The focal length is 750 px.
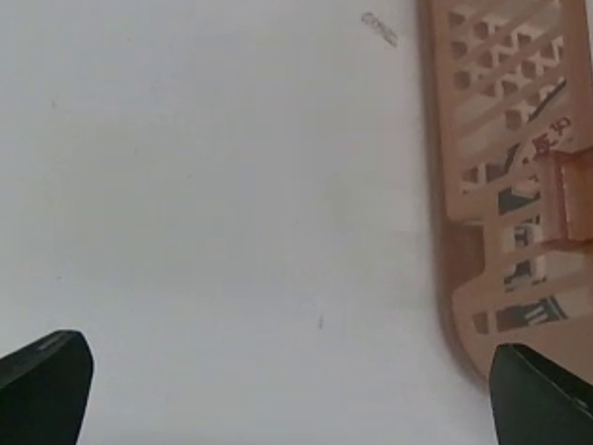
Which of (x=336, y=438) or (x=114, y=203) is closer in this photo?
(x=114, y=203)

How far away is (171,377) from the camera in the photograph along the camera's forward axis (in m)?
0.38

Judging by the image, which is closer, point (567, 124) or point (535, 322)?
point (567, 124)

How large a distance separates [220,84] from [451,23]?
16.2 cm

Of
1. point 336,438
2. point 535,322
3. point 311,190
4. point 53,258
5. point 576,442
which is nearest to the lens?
point 576,442

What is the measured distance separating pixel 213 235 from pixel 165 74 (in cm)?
9.2

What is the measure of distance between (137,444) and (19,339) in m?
0.07

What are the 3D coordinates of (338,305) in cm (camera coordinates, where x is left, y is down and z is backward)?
(-2.5, 4.9, -43.3)

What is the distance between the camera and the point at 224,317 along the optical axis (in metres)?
0.40

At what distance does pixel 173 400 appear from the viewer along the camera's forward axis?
37.3 centimetres

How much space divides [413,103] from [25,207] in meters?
0.26

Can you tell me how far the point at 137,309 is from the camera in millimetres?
375

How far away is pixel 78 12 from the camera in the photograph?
0.40m

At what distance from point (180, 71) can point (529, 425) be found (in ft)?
1.10

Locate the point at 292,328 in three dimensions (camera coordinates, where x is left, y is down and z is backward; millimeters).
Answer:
(2, 60, -416)

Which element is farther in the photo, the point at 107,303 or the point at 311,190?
the point at 311,190

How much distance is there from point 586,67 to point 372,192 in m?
0.16

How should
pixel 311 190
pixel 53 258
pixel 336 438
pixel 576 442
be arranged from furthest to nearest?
1. pixel 311 190
2. pixel 336 438
3. pixel 53 258
4. pixel 576 442

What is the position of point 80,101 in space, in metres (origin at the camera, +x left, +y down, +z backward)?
(0.110, -0.061, -0.386)

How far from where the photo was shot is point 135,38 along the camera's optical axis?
1.345 feet

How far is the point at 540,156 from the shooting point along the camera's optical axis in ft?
1.14

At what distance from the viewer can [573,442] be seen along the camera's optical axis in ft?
0.33

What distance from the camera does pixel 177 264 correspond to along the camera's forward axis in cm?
39.2
